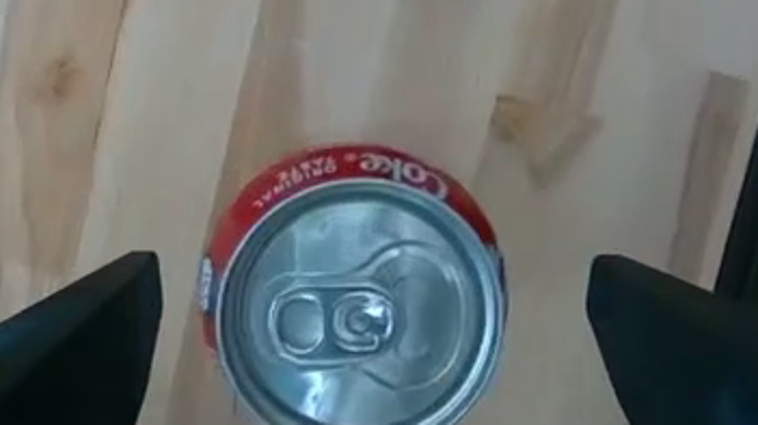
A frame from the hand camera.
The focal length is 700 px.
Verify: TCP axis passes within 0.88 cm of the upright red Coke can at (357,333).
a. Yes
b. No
b.
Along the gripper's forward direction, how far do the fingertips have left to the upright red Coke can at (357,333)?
0.016 m
